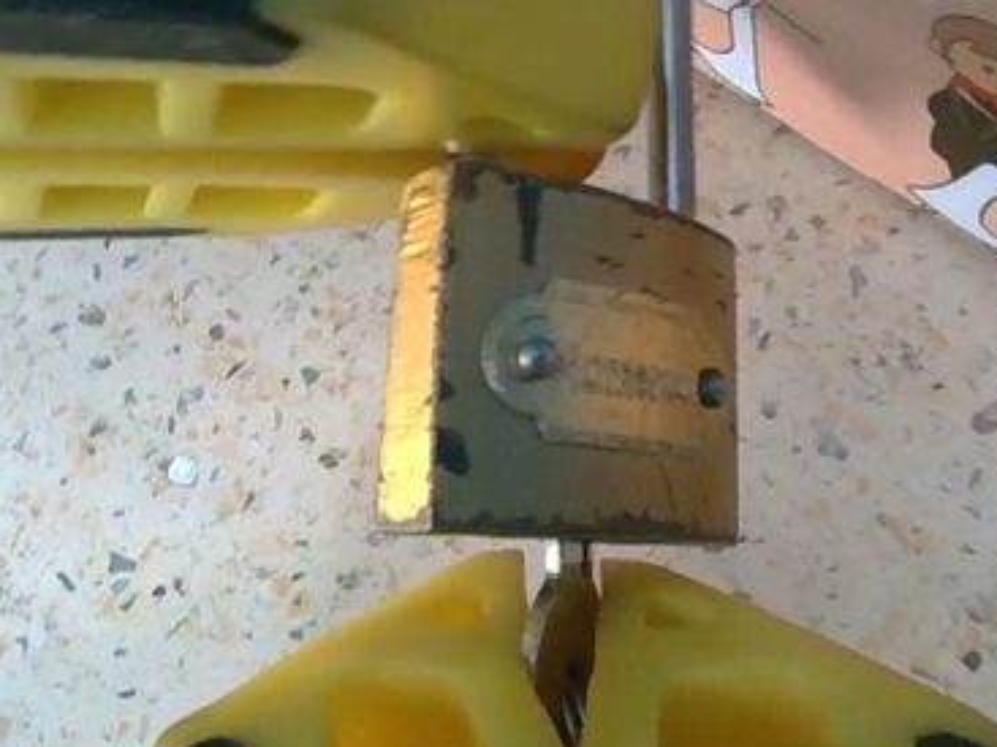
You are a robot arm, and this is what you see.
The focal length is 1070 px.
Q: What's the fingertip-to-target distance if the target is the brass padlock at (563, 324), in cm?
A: 3.4
